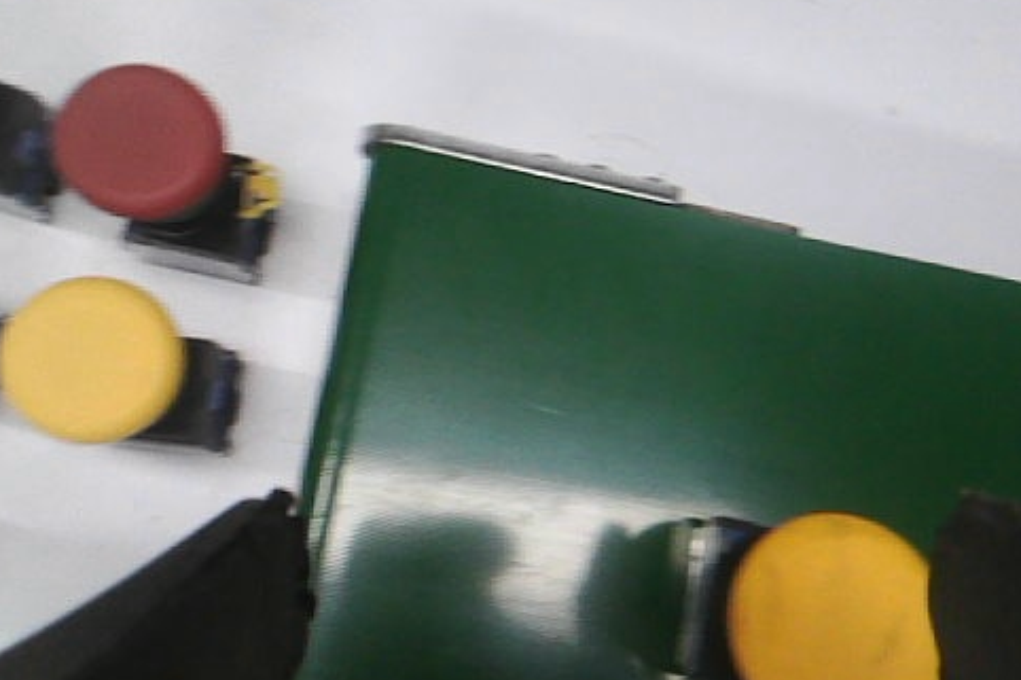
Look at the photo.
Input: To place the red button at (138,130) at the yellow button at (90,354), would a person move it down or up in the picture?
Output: down
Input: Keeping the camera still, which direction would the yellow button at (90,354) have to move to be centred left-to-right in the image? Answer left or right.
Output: right
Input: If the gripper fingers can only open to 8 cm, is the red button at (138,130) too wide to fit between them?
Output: no
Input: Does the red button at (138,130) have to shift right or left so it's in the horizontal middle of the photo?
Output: right
